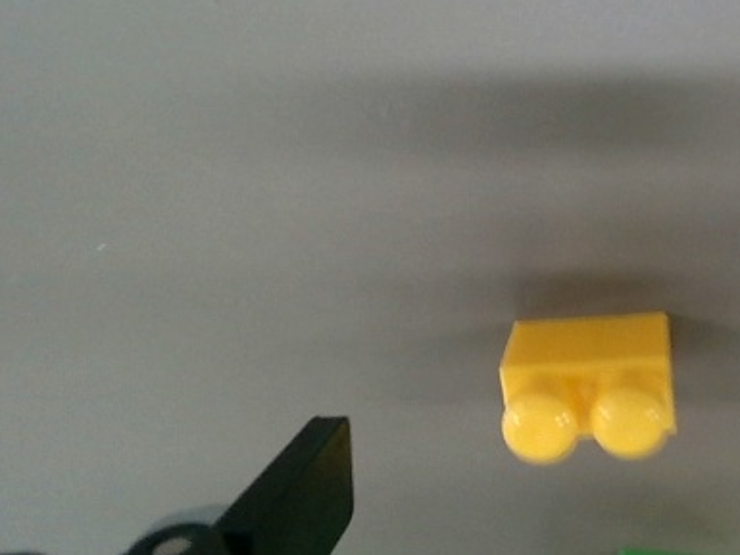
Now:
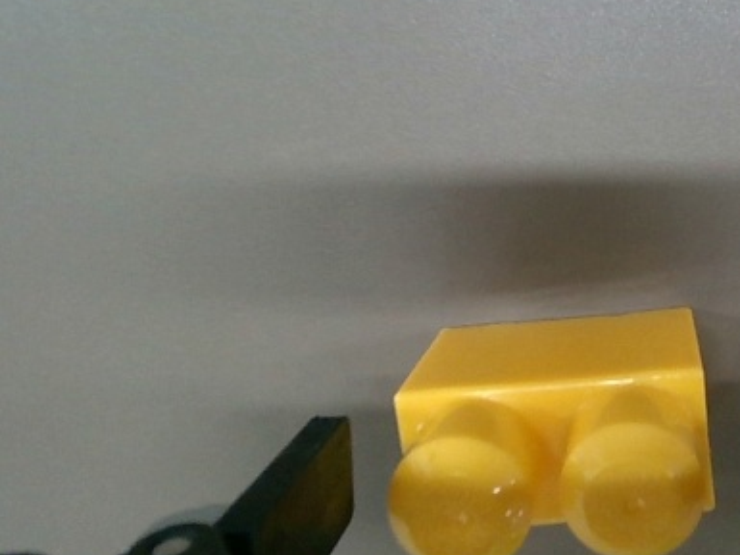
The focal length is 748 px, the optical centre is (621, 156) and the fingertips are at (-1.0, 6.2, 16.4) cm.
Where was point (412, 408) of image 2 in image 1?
[508, 375]
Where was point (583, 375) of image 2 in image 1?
[602, 358]
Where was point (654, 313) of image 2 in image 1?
[643, 316]
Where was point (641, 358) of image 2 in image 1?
[634, 348]
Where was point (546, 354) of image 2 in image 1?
[580, 343]
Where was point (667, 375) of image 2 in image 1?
[649, 360]
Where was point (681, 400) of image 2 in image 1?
[656, 374]
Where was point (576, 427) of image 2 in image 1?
[598, 386]
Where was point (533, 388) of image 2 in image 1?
[575, 366]
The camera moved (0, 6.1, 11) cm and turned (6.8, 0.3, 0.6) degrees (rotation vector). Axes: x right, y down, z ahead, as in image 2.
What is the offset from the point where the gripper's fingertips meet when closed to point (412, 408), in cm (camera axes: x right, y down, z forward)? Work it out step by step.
Match in image 1: (508, 375)
Lens distortion: small
Corrected for the turn = (508, 375) rotated by (-6.8, -0.3, -0.6) degrees = (502, 477)
Parallax in x = 502 − 412 = 90 px
Pixels from centre = 502 − 621 = -119 px
Depth = (focal length × move right − pixels from centre × move ahead) / parallax = (748 × 0 − (-119) × 11) / 90 = (0 − (-1309)) / 90 = 1309 / 90 = 14.5 cm
Right of the camera = (x − centre x) × depth / focal length = (412 − 621) × 14.5 / 748 = -4.1 cm
Down from the camera = (y − centre y) × depth / focal length = (408 − 156) × 14.5 / 748 = 4.9 cm
From the fingertips = (right, down, depth) − fingertips = (-4.1, 4.9, 14.5) − (-1.0, 6.2, 16.4) = (-3.1, -1.3, -1.9) cm
Is that point where the fingertips would close? maybe
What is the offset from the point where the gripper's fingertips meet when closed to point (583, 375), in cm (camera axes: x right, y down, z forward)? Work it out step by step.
Match in image 1: (602, 358)
Lens distortion: small
Corrected for the turn = (602, 358) rotated by (-6.8, -0.3, -0.6) degrees = (600, 457)
Parallax in y = 457 − 375 = 82 px
Pixels from centre = 457 − 156 = 301 px
Depth = (focal length × move down − pixels from centre × move ahead) / parallax = (748 × 6.1 − 301 × 11) / 82 = (4562.8 − 3311) / 82 = 1251.8 / 82 = 15.3 cm
Right of the camera = (x − centre x) × depth / focal length = (583 − 621) × 15.3 / 748 = -0.8 cm
Down from the camera = (y − centre y) × depth / focal length = (375 − 156) × 15.3 / 748 = 4.5 cm
From the fingertips = (right, down, depth) − fingertips = (-0.8, 4.5, 15.3) − (-1.0, 6.2, 16.4) = (0.2, -1.7, -1.1) cm
Is that point where the fingertips would close? no
